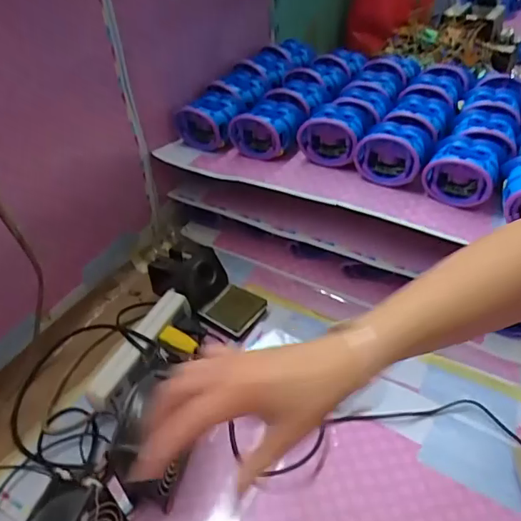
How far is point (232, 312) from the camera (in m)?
0.661
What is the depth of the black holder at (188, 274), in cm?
69.5
